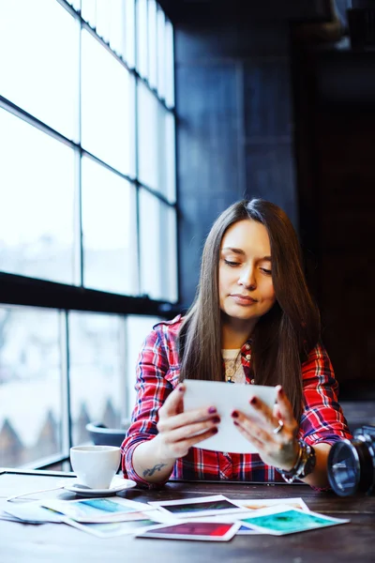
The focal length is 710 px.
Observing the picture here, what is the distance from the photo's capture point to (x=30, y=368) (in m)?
3.23

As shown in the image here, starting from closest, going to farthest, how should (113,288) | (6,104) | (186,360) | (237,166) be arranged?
(186,360), (6,104), (113,288), (237,166)

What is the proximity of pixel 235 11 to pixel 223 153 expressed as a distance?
1.07 metres

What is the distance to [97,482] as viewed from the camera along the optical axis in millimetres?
1421

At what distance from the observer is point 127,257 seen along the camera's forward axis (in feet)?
14.9

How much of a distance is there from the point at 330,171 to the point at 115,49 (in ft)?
13.5

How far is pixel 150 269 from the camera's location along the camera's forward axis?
5.14 metres

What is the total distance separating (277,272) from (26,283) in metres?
1.41

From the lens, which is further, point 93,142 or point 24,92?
point 93,142

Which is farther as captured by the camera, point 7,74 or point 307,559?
point 7,74

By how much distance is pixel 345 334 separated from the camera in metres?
7.66

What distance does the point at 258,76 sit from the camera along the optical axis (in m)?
5.68

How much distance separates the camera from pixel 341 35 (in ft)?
19.6

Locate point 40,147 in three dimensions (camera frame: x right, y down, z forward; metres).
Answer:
(-0.66, -0.60, 3.19)

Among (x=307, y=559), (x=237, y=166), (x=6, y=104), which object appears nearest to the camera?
(x=307, y=559)

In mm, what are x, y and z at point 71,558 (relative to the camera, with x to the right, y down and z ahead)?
(-166, 397, 1023)

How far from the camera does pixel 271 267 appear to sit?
1.79 meters

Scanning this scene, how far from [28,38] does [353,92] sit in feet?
13.6

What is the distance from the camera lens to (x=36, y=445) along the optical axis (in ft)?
10.8

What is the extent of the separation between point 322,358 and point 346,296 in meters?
6.06

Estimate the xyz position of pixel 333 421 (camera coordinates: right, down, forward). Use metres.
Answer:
(0.35, 0.33, 1.70)

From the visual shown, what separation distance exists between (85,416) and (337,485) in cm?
265

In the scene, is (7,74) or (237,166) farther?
(237,166)
